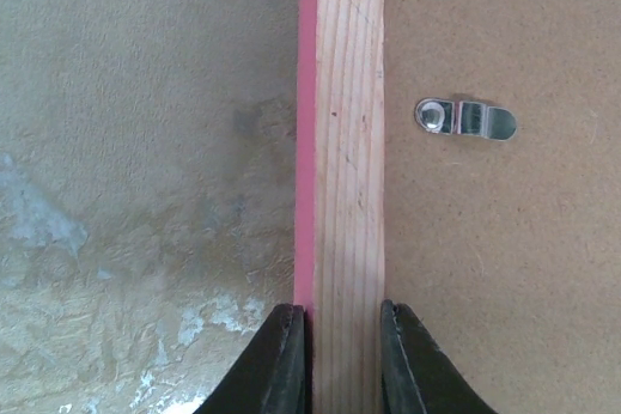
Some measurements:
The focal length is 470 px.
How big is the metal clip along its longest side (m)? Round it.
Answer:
0.03
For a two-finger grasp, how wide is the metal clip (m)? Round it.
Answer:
0.01
